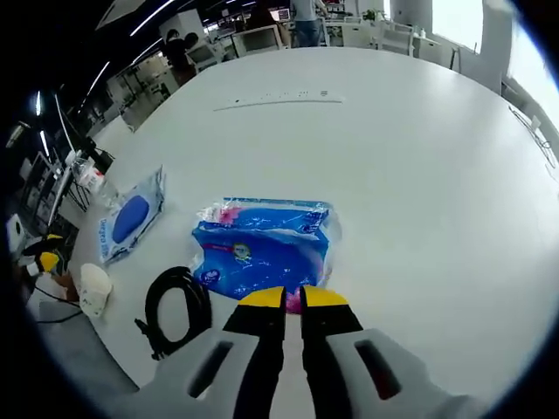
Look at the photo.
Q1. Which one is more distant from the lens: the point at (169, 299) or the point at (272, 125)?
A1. point at (272, 125)

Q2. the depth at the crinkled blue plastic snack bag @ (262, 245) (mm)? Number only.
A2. 155

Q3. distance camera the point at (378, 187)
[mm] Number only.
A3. 191

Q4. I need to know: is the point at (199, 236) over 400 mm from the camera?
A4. no

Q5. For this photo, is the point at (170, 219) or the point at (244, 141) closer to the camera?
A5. point at (170, 219)

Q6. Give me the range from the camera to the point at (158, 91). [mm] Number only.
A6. 2901

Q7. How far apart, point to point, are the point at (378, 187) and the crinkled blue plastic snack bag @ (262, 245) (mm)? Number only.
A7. 141

